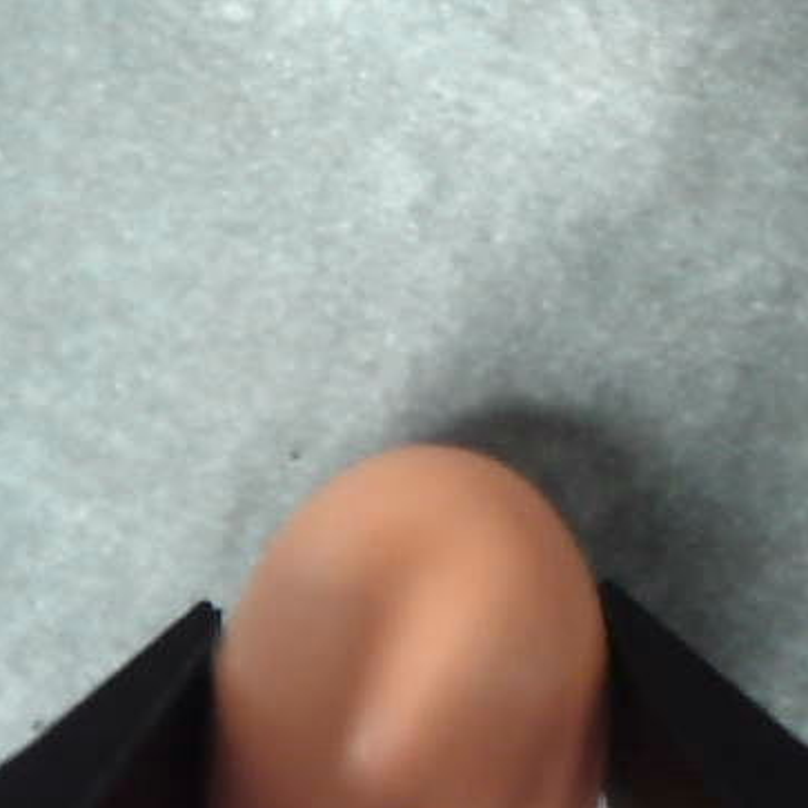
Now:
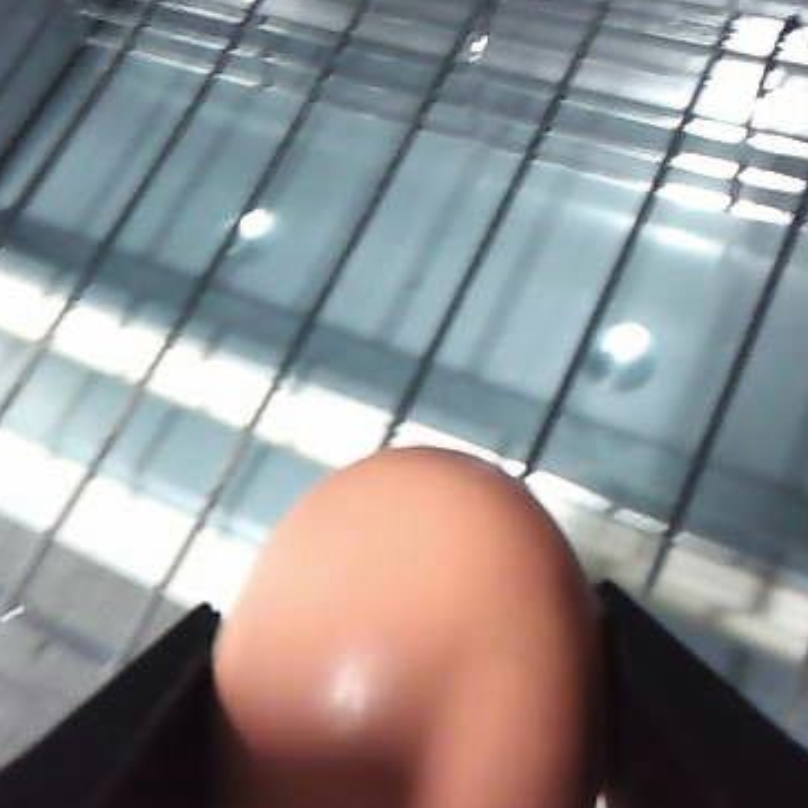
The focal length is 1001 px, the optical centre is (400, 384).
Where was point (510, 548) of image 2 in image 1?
moved
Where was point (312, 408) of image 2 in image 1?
out of view
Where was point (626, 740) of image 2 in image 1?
on the gripper
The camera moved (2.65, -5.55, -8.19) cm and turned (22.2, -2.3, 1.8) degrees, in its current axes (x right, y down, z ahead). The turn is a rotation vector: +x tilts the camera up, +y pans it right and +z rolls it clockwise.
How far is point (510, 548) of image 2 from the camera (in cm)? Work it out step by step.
Match in image 1: it moved, so can't triangulate
Depth by eye ≈ 9.7 cm
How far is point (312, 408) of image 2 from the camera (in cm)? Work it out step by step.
Match in image 1: out of view, so can't triangulate
Depth by eye ≈ 21.0 cm
